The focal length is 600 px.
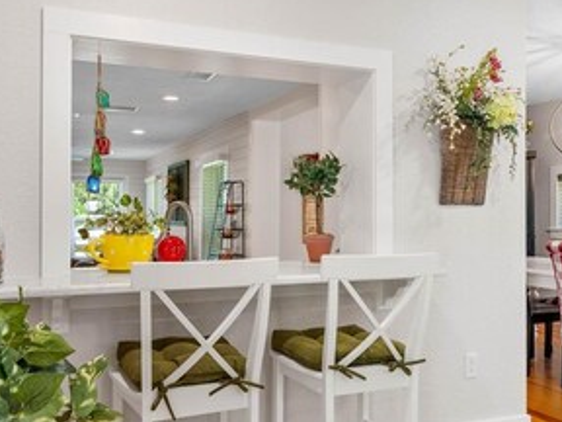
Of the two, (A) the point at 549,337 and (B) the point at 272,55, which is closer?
(B) the point at 272,55

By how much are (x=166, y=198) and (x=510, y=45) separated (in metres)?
6.67

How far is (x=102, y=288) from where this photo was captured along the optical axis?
6.43 feet

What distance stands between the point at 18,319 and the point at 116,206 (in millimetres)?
1441

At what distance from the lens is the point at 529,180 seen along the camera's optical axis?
697 centimetres

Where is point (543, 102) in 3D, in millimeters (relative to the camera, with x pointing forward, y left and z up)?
(6749, -2915, 1196)

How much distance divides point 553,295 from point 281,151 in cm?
278

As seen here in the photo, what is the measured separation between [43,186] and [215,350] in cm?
89

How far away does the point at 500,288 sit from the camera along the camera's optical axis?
306cm

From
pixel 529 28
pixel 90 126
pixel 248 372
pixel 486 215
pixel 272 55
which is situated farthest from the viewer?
pixel 90 126

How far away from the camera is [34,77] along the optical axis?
2.20 m

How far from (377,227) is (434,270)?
2.21 feet

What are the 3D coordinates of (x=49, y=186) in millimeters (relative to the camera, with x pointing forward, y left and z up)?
(2202, 863, 88)

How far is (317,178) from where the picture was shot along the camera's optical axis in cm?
279

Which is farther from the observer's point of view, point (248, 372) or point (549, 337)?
point (549, 337)

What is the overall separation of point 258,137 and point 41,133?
3.65 meters

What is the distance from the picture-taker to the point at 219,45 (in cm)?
247

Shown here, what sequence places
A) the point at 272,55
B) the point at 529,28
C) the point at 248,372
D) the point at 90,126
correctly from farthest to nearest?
the point at 90,126
the point at 529,28
the point at 272,55
the point at 248,372

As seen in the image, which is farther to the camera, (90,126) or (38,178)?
(90,126)

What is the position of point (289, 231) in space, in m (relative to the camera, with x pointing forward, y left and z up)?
(5.08, -0.07, -0.18)

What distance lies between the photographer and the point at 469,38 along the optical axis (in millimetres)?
3024

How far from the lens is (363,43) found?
110 inches

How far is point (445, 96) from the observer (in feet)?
9.47
